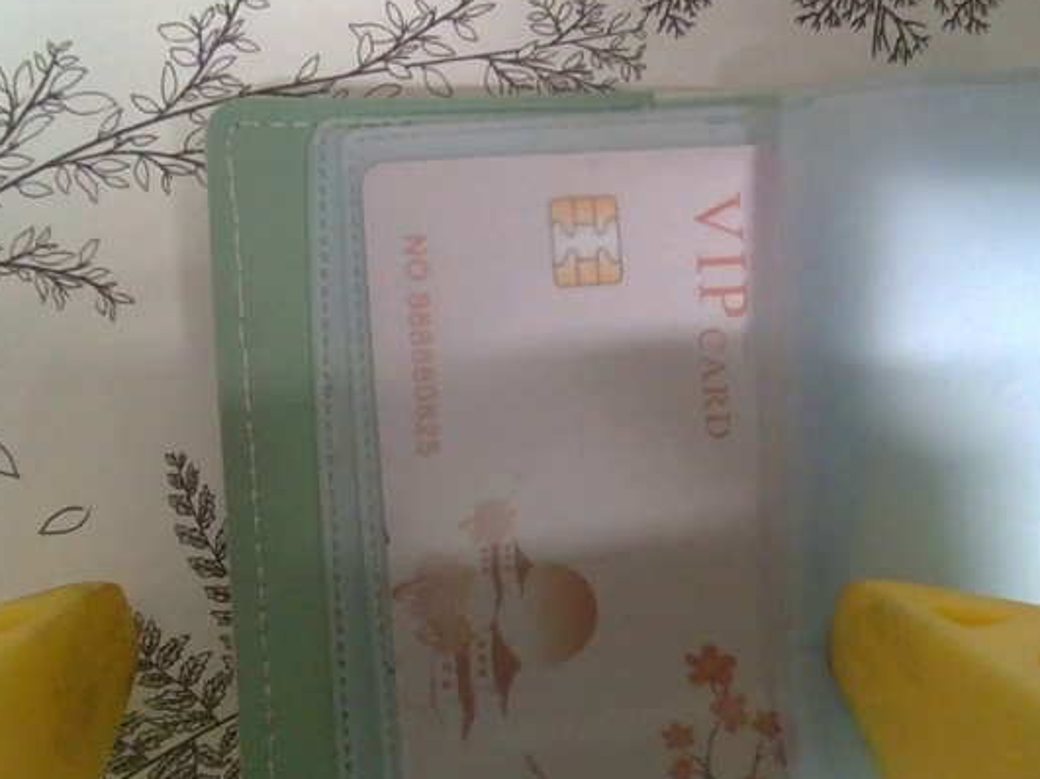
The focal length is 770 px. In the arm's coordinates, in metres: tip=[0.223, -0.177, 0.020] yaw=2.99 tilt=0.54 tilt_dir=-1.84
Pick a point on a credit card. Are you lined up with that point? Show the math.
Credit card: at (547, 451)
Where the gripper would land: (510, 613)
Gap right in the image ≈ 0.005 m
Gap up in the image ≈ 0.019 m
Image right, in the arm's axes = (cos(yaw), sin(yaw)) = (cos(2.99), sin(2.99)) = (-0.989, 0.151)
Image up, in the arm's axes = (-sin(yaw), cos(yaw)) = (-0.151, -0.989)
Move = gap right * image right + gap up * image up = 0.005 * (-0.989, 0.151) + 0.019 * (-0.151, -0.989) = (-0.008, -0.018) m
Target = tip + move = (0.223, -0.177) + (-0.008, -0.018) = (0.215, -0.195) m
Length of the move = sqrt((-0.008)^2 + (-0.018)^2) = 0.01970 m
Lined up (within 0.02 m)? 0.01970 < 0.02, so yes
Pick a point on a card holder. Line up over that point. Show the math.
Card holder: at (265, 451)
Where the gripper would land: (510, 613)
Gap right in the image ≈ -0.030 m
Gap up in the image ≈ 0.020 m
Image right, in the arm's axes = (cos(yaw), sin(yaw)) = (cos(2.99), sin(2.99)) = (-0.989, 0.151)
Image up, in the arm's axes = (-sin(yaw), cos(yaw)) = (-0.151, -0.989)
Move = gap right * image right + gap up * image up = -0.030 * (-0.989, 0.151) + 0.020 * (-0.151, -0.989) = (0.027, -0.024) m
Target = tip + move = (0.223, -0.177) + (0.027, -0.024) = (0.250, -0.201) m
Length of the move = sqrt(0.027^2 + (-0.024)^2) = 0.036 m
Lined up before moving (within 0.02 m)? 0.036 >= 0.02, so no
